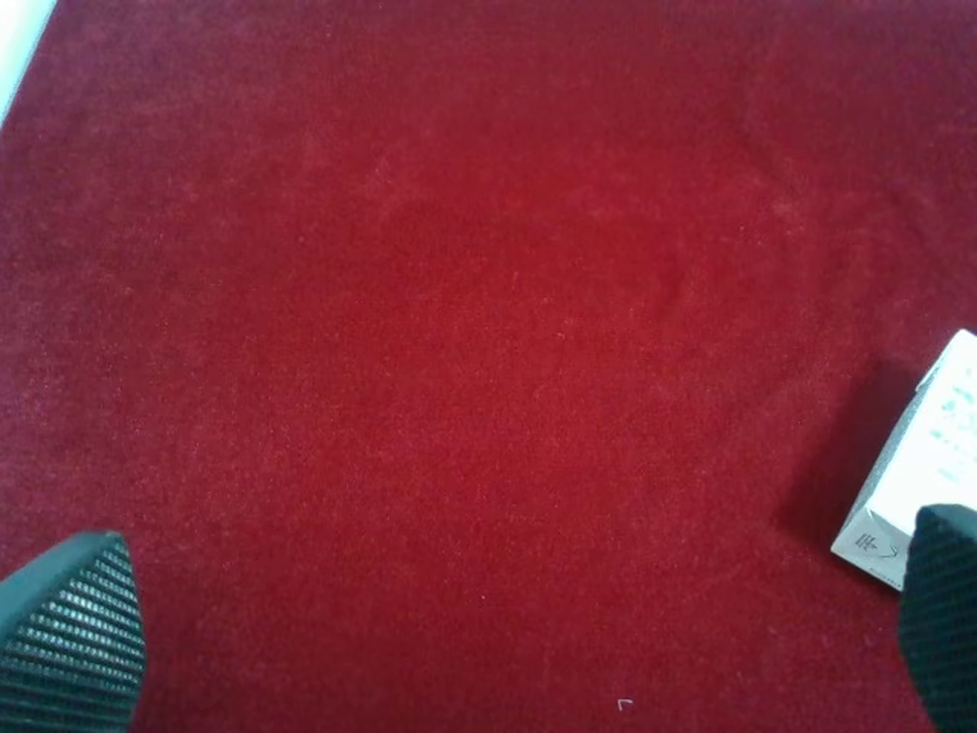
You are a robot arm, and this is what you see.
the white-and-blue carton seen at column 925, row 475 L-R distance from jaws (centimeters; use signs: + is right) = 17
the white-and-blue carton seen at column 925, row 475 distance along gripper axis (centimeters) = 22
